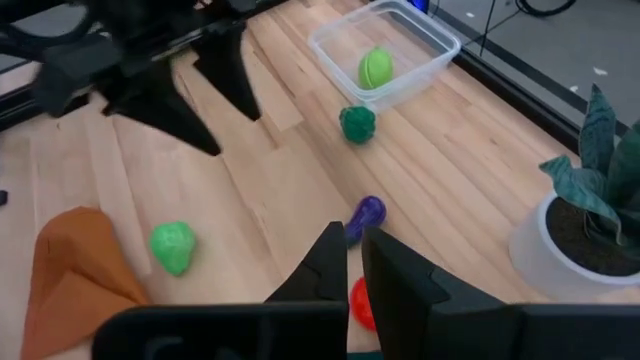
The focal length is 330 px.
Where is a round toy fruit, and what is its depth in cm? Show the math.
Location: (376, 63)
Edges: (359, 68), (392, 68)
Size in pixels = 392 - 359 = 33 px
Actual size: about 4.8 cm
Depth = focal length * actual size / size in pixels = 330 * 4.8 / 33 = 48.0 cm
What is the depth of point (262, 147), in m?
0.481
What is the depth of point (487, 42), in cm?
174.5
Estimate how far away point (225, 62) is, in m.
0.276
